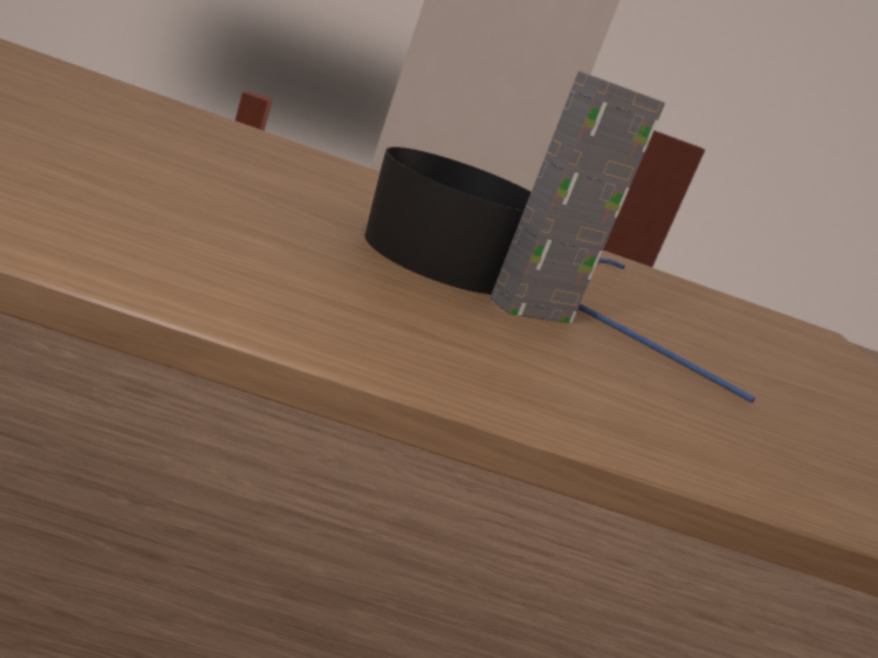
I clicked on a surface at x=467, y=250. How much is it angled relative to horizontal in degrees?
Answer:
86
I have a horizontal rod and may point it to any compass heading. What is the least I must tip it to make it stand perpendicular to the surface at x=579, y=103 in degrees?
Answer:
0
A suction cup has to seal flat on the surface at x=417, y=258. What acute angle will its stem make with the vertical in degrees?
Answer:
85
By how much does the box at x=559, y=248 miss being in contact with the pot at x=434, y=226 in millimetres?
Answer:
5
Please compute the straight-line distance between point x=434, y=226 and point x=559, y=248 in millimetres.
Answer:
120
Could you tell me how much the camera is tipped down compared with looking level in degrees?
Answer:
19
